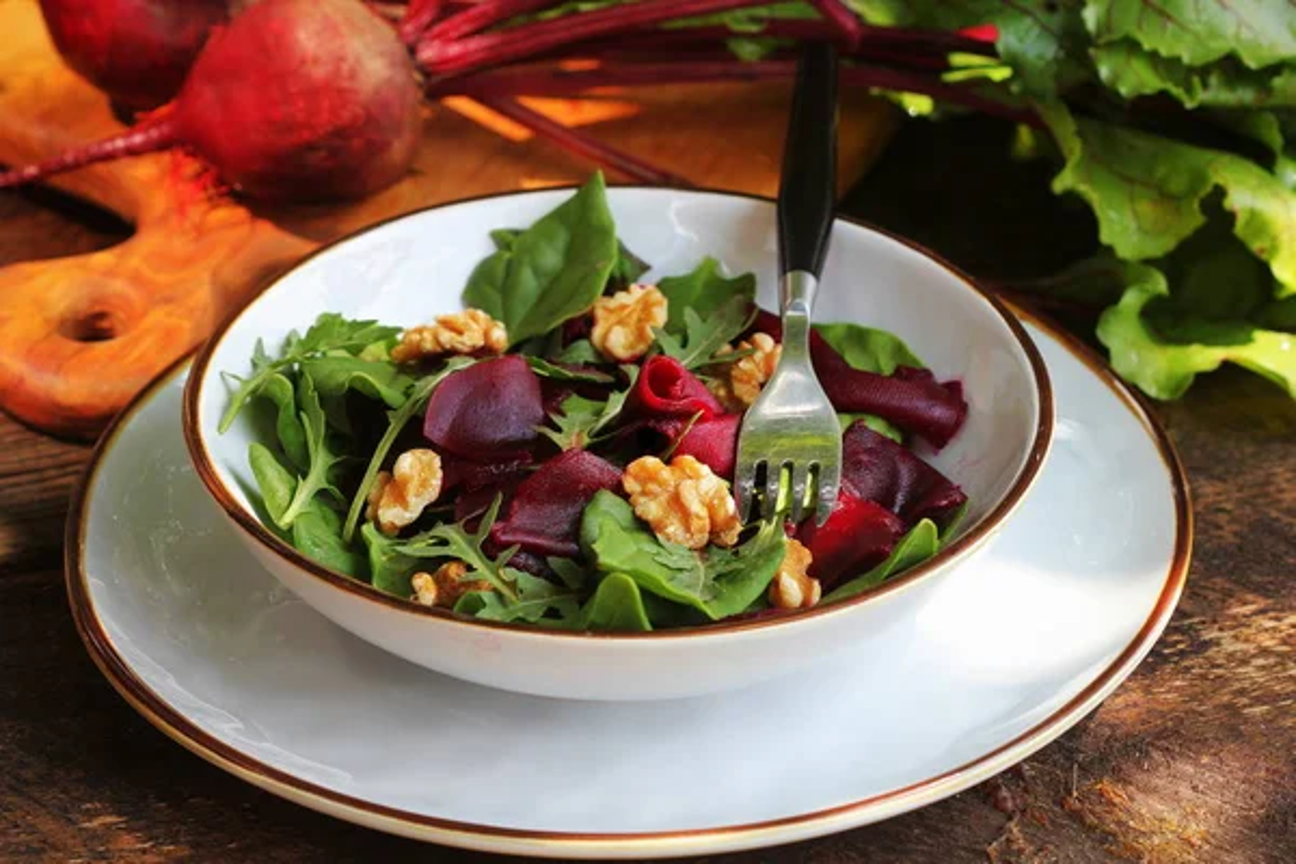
Operator: Can you estimate how wide the walnut half at (683, 502) actually is?
A) 137 mm
B) 71 mm
C) 37 mm
D) 19 mm
Robot: D
Operator: What is the true length of the purple beet slice at (884, 392), not its size in pixels?
A) 57 mm
B) 81 mm
Robot: A
Operator: What is the real-world size of the white plate at its longest?
A) 226 mm
B) 459 mm
Robot: A
Operator: Between the fork at (800, 255) and the purple beet slice at (884, 392), how far is it?
A) 31 mm
B) 19 mm
C) 51 mm
Robot: C
Operator: Length of the walnut half at (683, 502) (longest side)?
A) 28 mm
B) 58 mm
C) 7 mm
D) 14 mm
Robot: A
Operator: Which object has the greater depth, the walnut half at (683, 502) or the fork?
A) the fork
B) the walnut half
Robot: A
